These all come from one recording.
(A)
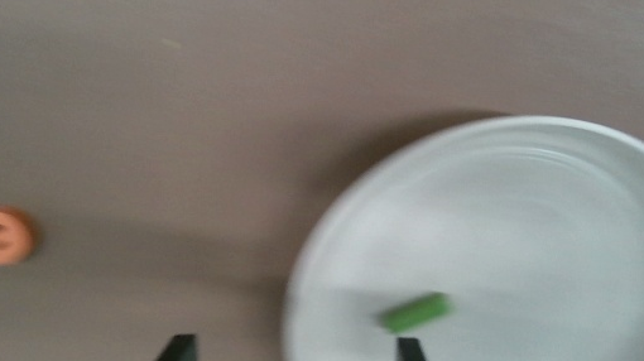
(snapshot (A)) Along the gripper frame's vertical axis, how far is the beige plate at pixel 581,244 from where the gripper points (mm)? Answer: 24 mm up in the wrist view.
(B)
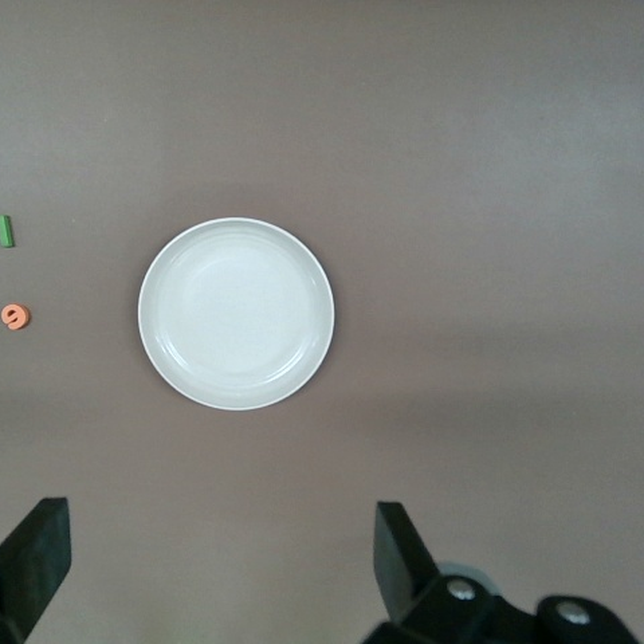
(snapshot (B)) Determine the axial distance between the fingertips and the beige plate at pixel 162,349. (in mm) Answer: 382 mm from the fingertips.
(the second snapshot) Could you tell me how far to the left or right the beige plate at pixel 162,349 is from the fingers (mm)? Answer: It comes to 88 mm left.
